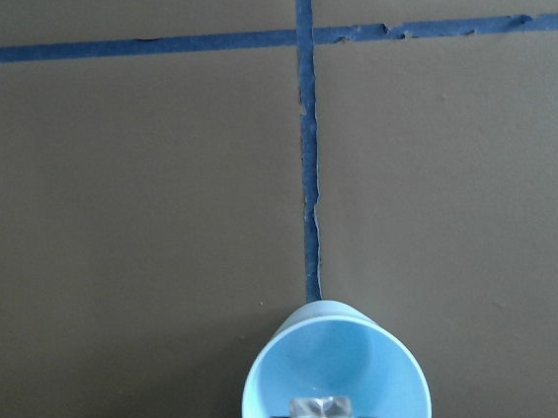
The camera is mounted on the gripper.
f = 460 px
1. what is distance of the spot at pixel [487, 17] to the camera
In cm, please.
26.3
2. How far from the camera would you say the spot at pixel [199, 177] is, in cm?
27.5
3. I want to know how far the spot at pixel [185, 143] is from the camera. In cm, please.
27.6
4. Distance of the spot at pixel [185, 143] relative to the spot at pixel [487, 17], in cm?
19.3
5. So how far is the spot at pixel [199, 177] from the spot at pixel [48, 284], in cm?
11.4
